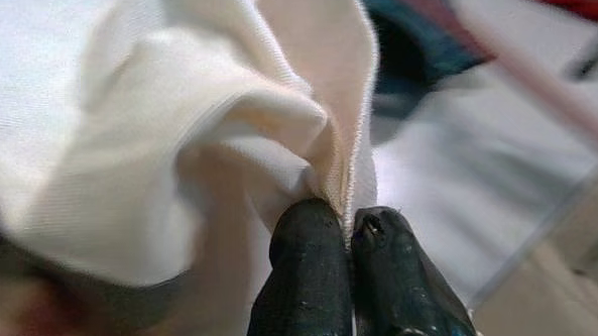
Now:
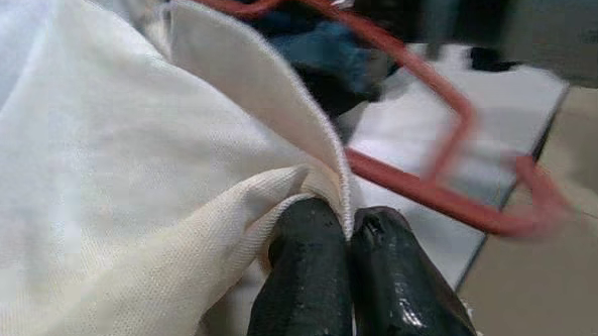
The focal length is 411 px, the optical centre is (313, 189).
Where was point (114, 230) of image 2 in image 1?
[332, 97]
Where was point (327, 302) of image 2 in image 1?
on the gripper
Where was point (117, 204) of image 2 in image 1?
[334, 74]
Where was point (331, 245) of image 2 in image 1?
on the gripper
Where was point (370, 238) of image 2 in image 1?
on the gripper
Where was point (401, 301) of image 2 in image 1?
on the gripper
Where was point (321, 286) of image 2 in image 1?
on the gripper
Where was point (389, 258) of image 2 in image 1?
on the gripper
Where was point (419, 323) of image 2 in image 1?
on the gripper
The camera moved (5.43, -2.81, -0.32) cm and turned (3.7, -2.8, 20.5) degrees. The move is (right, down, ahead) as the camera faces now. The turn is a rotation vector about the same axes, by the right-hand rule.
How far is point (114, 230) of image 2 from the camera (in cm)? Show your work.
In image 1: (332, 97)
Lens distortion: small
With the camera's turn undone = (332, 97) rotated by (-3.7, 2.8, -20.5) degrees = (323, 120)
Parallax in x = 323 − 114 = 209 px
Pixels from centre = 323 − 313 = 10 px
Depth = (focal length × move right − pixels from centre × move ahead) / parallax = (411 × 5.43 − 10 × (-0.32)) / 209 = (2231.73 − (-3.2)) / 209 = 2234.93 / 209 = 10.7 cm
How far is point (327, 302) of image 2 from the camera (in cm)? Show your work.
In image 1: it moves with the camera, so can't triangulate
Depth ≈ 6.1 cm
